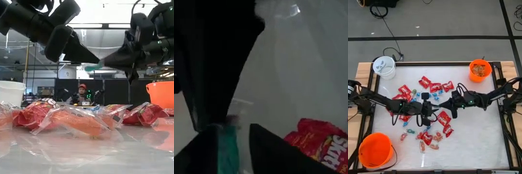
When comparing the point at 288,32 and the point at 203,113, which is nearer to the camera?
the point at 203,113

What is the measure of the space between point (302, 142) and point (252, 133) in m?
0.127

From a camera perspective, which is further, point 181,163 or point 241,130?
point 241,130

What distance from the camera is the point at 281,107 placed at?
0.271m

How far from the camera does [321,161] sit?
0.671ft

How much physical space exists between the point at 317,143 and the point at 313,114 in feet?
0.147

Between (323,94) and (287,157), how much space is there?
20.6 centimetres

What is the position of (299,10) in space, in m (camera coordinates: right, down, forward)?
(0.065, -0.134, 0.403)

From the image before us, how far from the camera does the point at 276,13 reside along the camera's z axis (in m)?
0.420

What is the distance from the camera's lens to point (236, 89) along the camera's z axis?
1.027ft

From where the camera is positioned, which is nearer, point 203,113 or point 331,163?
point 203,113

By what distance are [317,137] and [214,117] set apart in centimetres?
13.4

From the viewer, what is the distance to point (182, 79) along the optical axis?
0.429ft

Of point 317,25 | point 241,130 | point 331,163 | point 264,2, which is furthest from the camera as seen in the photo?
point 264,2

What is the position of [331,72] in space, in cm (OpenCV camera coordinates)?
(8.5, -1.7, 28.8)

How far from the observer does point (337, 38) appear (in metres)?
0.327

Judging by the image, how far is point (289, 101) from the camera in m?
0.274

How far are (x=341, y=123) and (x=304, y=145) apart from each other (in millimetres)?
50

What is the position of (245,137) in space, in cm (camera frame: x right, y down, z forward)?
(-1.9, 6.0, 25.5)

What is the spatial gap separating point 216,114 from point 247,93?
185 mm

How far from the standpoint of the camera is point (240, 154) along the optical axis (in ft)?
0.791

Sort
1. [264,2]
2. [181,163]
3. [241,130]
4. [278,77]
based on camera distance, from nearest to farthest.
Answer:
[181,163]
[241,130]
[278,77]
[264,2]

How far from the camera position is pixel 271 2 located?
1.486ft
